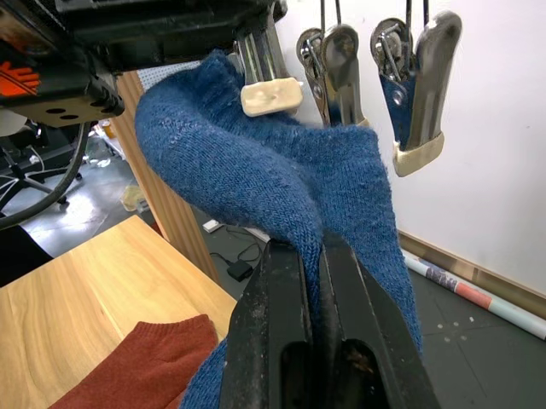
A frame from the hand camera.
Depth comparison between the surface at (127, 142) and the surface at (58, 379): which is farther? The surface at (127, 142)
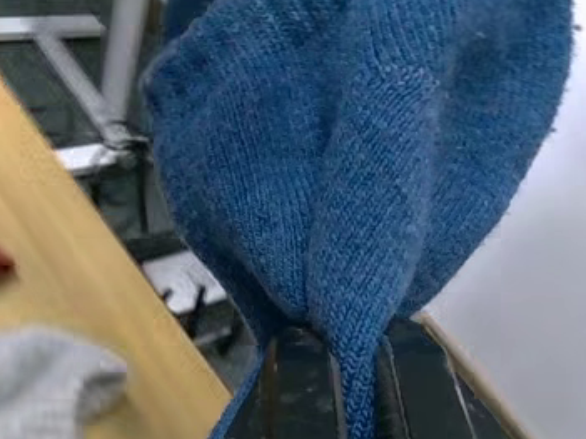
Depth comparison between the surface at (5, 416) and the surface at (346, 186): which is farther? The surface at (5, 416)
